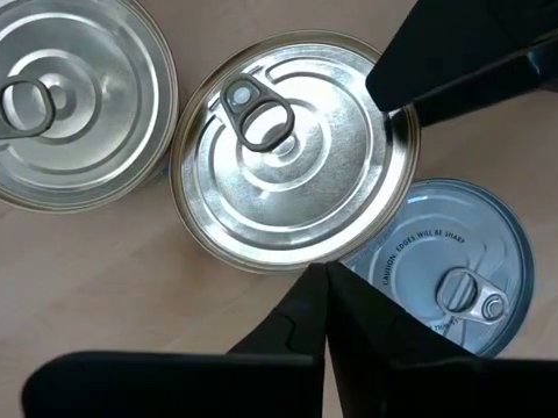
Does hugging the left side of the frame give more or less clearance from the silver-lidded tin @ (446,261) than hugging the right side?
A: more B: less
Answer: A
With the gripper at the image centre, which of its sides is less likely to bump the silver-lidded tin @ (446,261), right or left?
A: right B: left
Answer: B
